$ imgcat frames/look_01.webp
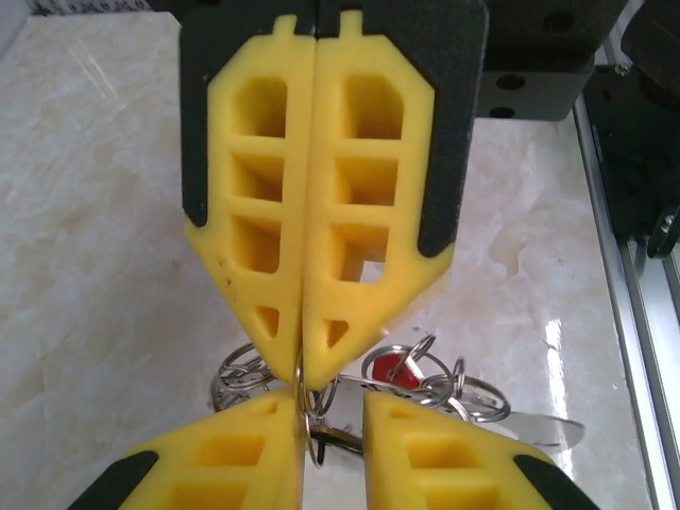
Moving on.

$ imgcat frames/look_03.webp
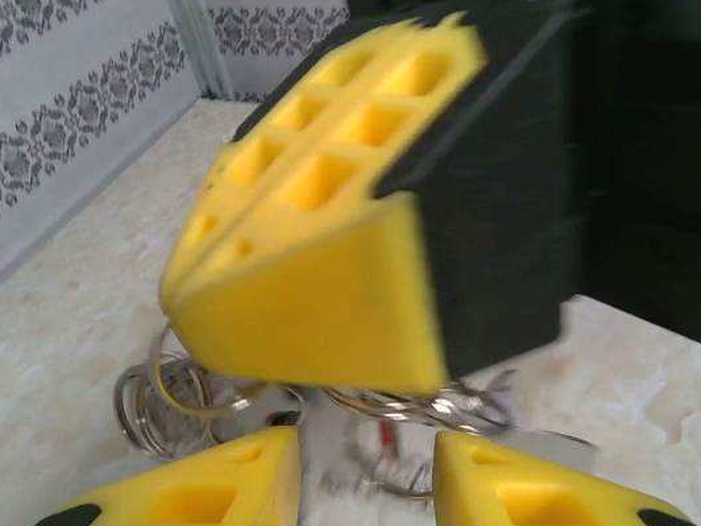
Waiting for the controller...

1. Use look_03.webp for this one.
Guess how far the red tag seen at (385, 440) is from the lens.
36.9 cm
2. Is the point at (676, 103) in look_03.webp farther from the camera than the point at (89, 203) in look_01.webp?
nope
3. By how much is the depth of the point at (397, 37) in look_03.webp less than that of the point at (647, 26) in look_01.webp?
19.3 cm
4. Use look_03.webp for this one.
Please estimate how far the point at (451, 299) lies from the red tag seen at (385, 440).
32.0 cm
